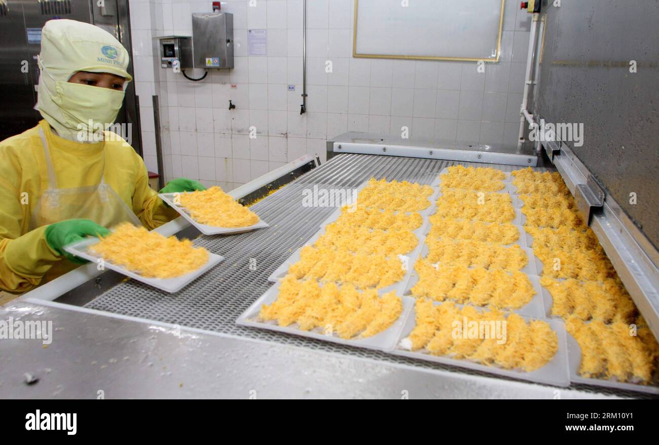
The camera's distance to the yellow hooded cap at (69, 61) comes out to 1.65 meters.
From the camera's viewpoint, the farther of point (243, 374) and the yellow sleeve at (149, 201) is the yellow sleeve at (149, 201).
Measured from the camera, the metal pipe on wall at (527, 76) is 2.97 meters away.
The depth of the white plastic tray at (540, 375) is 1.07 meters.
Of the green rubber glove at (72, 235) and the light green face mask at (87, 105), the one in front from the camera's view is the green rubber glove.
